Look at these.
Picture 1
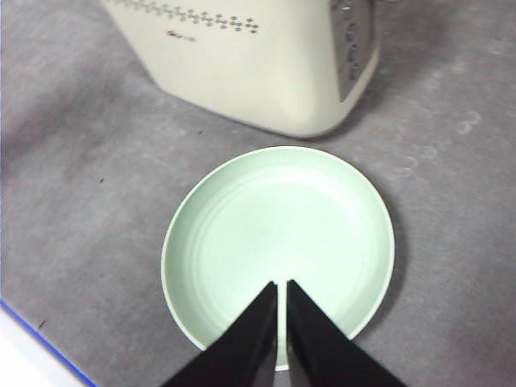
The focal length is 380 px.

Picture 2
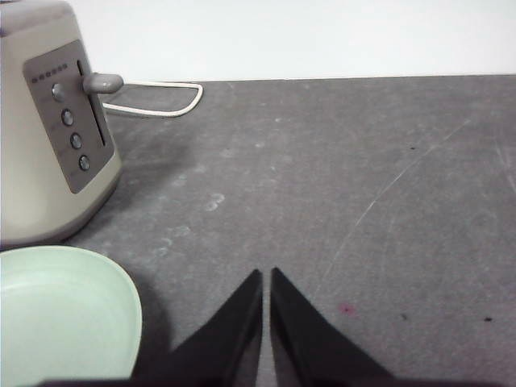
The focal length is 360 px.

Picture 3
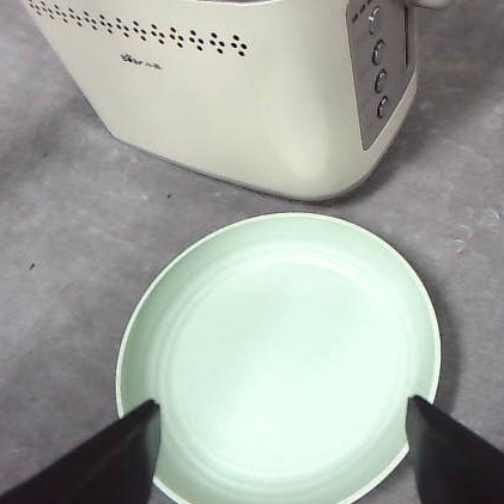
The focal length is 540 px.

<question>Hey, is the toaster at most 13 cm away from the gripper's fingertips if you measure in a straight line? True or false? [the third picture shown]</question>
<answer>false</answer>
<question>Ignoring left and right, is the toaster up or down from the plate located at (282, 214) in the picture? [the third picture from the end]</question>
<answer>up</answer>
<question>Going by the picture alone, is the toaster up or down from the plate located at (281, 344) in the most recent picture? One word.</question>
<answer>up</answer>
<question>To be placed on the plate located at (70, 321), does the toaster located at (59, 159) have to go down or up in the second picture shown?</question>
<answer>down</answer>
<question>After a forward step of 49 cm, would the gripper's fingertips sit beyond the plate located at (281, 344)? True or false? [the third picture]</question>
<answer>true</answer>
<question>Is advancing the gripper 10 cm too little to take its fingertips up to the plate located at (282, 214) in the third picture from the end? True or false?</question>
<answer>true</answer>
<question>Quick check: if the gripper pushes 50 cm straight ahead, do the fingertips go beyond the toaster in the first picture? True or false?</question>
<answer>true</answer>
